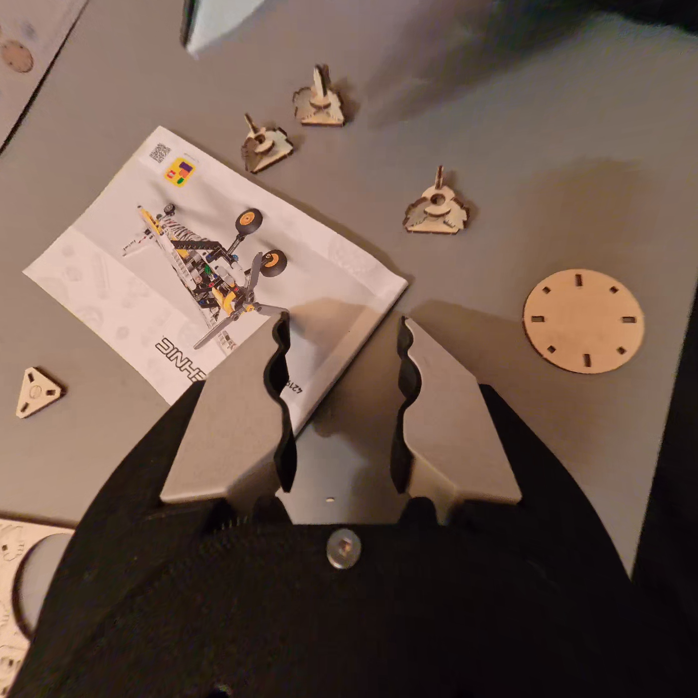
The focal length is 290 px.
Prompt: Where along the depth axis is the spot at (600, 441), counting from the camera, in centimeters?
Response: 13.6cm.

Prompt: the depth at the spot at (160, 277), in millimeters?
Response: 180mm.

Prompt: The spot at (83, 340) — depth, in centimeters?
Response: 17.8cm.

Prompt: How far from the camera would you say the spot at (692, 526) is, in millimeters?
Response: 129mm.

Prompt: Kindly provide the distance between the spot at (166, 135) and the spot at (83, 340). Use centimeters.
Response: 14.5cm.

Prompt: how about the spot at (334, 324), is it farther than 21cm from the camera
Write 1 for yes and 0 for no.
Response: 0

